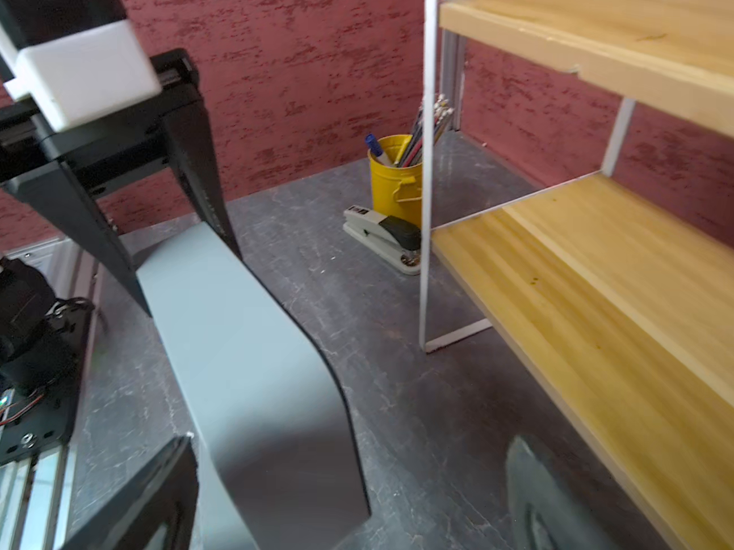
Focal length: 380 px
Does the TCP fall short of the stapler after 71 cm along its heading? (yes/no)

No.

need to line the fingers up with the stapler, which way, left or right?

Right.

